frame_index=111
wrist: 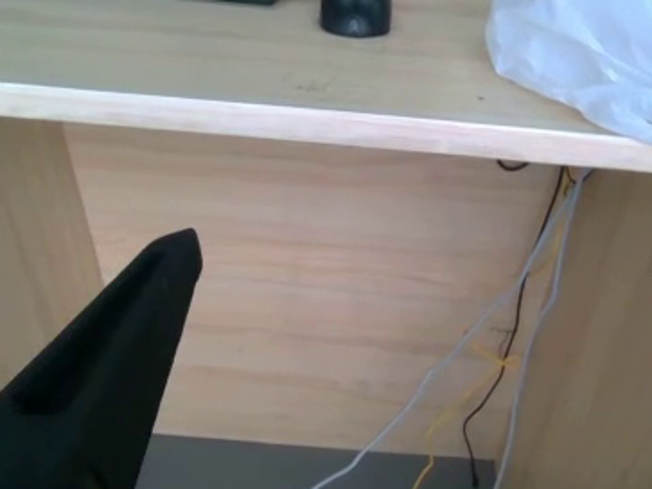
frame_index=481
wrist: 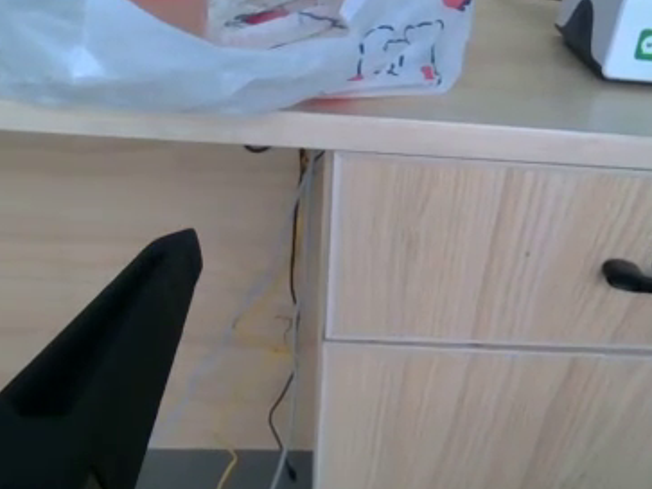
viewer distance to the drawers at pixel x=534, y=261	0.343 meters
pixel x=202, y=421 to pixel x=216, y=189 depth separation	0.277 meters
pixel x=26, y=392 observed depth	0.085 meters
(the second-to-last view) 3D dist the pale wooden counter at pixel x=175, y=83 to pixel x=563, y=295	0.598 meters
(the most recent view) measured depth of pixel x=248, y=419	1.063 meters
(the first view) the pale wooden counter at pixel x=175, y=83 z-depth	0.334 meters
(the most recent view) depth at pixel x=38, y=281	0.918 meters
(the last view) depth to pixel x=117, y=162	0.791 meters
